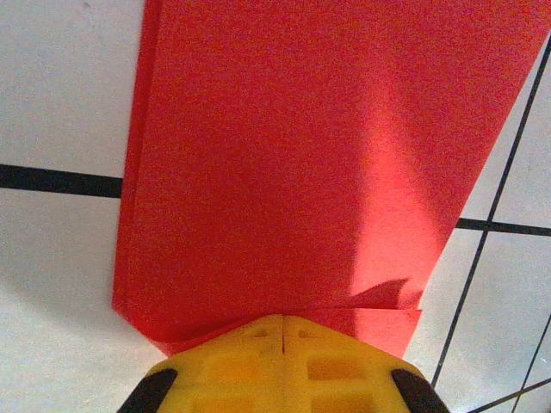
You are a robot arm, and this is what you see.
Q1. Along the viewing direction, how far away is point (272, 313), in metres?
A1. 0.090

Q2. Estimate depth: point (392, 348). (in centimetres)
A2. 12.2

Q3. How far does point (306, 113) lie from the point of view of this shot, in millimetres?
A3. 78

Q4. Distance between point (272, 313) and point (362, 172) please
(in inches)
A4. 1.8

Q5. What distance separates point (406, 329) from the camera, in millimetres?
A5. 123

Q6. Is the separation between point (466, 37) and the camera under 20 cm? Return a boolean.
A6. True

